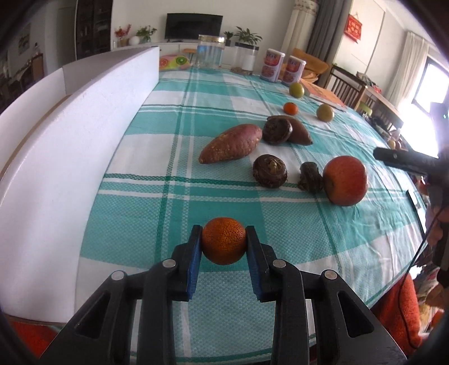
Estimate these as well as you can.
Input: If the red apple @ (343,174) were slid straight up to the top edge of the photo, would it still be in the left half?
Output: no
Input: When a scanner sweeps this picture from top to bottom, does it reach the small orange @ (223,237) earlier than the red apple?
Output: no
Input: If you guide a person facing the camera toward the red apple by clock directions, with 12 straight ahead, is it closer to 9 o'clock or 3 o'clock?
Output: 9 o'clock
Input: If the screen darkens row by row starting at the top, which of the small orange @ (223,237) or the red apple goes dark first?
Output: the red apple
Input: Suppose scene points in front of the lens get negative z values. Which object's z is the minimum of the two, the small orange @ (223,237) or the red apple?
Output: the red apple
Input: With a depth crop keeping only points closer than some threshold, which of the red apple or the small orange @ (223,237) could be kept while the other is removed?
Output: the small orange
